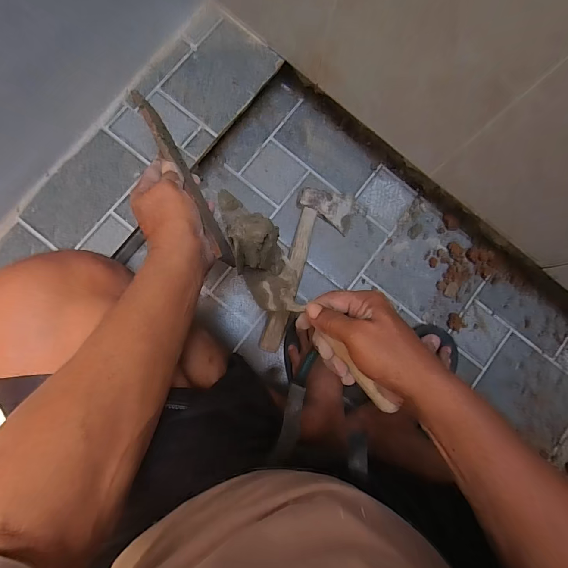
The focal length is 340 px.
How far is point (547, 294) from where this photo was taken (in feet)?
2.281

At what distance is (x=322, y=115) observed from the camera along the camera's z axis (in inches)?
26.57

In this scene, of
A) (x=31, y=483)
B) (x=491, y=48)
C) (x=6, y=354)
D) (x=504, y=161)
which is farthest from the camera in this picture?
(x=504, y=161)

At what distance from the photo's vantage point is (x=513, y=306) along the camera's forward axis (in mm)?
674

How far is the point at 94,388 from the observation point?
25.0 centimetres

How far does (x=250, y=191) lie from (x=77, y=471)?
1.721ft

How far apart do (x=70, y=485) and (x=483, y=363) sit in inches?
27.14

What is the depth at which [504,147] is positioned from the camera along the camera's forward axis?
18.37 inches

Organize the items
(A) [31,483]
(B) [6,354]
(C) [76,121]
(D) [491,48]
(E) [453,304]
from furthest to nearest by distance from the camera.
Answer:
(E) [453,304], (C) [76,121], (D) [491,48], (B) [6,354], (A) [31,483]

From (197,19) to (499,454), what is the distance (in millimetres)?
759

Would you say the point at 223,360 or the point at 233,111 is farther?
the point at 233,111

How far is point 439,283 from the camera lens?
0.667 meters

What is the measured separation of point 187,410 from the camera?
1.133ft

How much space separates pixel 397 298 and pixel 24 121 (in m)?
0.660

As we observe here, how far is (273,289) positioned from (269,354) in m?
0.287

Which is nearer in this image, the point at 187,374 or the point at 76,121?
the point at 187,374

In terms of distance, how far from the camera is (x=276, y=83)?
0.676 meters

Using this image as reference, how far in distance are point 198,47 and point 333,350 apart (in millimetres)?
583

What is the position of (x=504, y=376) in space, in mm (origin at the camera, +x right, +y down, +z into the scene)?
(425, 178, 663)

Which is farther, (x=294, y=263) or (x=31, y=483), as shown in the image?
(x=294, y=263)

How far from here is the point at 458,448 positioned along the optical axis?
280 mm

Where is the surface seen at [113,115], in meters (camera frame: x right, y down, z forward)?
(-0.288, -0.285, 0.583)

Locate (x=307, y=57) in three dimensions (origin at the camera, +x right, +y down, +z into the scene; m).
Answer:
(0.039, -0.381, 0.578)
